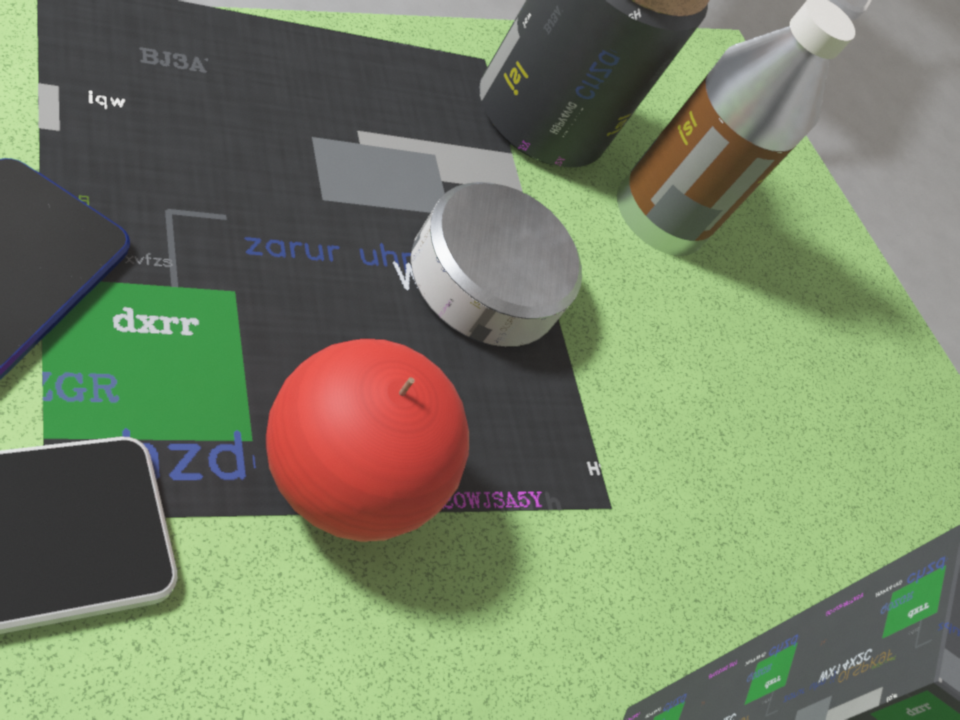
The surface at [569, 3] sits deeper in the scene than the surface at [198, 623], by 150 mm.
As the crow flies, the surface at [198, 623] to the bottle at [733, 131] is 366 mm.
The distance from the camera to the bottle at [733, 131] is 585 mm.
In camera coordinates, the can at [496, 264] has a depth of 543 mm.
